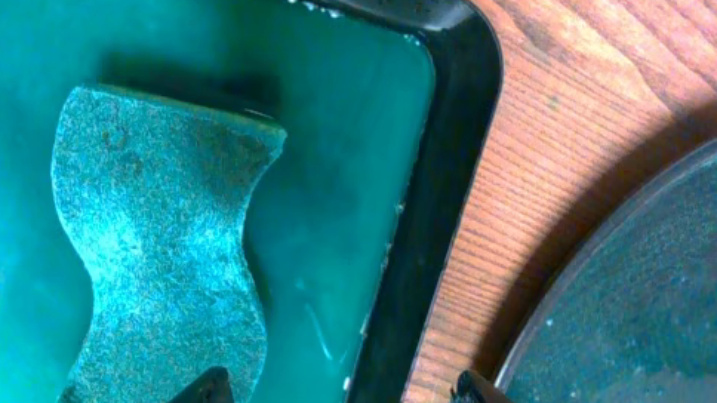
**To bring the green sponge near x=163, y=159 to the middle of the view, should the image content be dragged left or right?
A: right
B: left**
A

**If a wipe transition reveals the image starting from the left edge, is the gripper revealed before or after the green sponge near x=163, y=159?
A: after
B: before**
A

